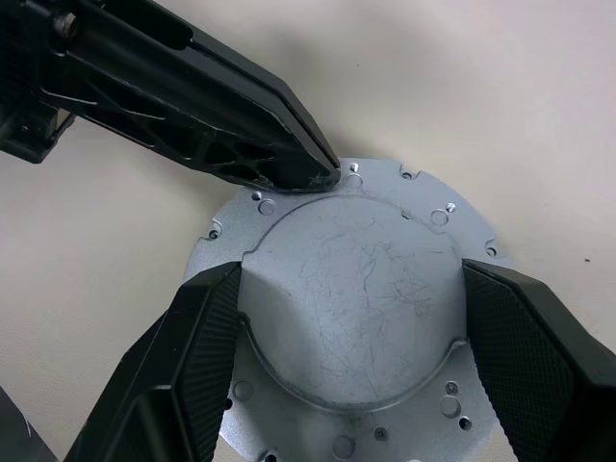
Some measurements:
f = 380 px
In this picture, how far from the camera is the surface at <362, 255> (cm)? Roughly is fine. 10
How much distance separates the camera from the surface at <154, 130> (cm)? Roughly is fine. 9
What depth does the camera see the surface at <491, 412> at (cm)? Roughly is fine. 9
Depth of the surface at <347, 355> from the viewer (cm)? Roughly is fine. 9
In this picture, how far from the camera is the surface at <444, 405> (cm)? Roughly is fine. 9
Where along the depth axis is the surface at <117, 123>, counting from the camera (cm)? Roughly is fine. 9
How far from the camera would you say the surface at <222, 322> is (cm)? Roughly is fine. 8
